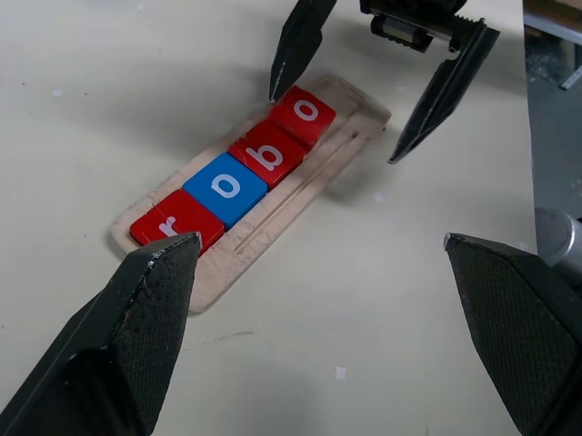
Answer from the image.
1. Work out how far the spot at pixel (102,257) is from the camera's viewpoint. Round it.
Roughly 16 centimetres.
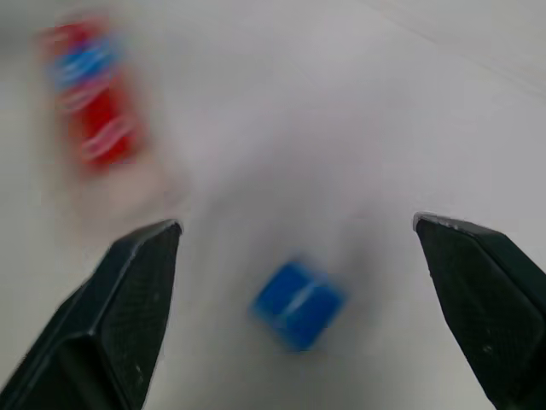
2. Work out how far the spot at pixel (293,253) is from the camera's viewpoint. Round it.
Roughly 15 centimetres.
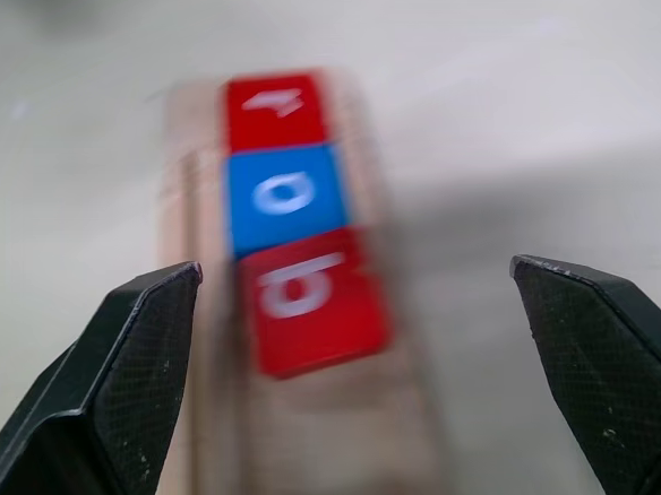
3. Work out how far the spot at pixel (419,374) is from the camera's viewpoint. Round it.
Roughly 10 centimetres.
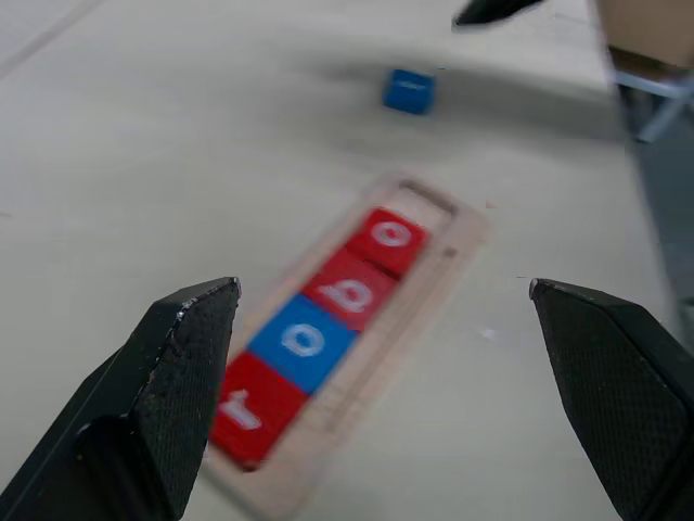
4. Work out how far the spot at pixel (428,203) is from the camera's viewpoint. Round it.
Roughly 23 centimetres.
